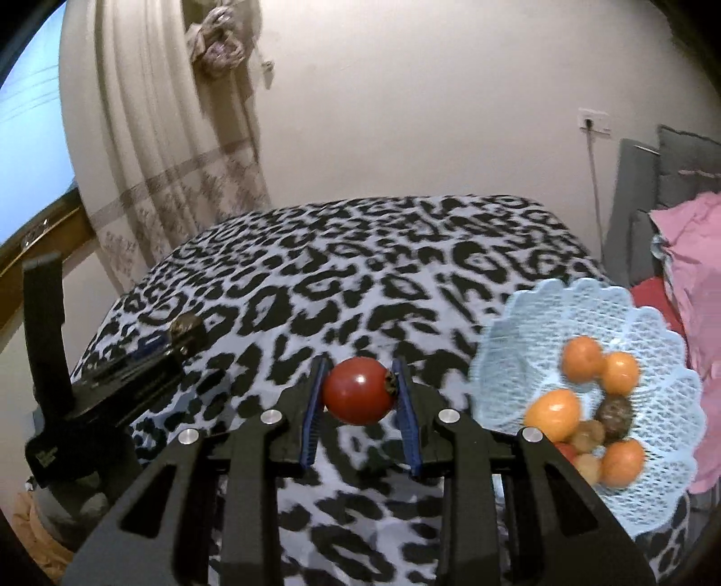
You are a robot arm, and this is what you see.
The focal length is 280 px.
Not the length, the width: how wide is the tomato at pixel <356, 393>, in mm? Just about 28 mm.
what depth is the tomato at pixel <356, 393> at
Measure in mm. The tomato at pixel <356, 393> sits about 100 mm away.
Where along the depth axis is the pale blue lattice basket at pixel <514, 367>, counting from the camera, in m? I'd say 0.18 m.
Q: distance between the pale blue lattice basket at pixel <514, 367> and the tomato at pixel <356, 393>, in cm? About 15 cm, straight-line.
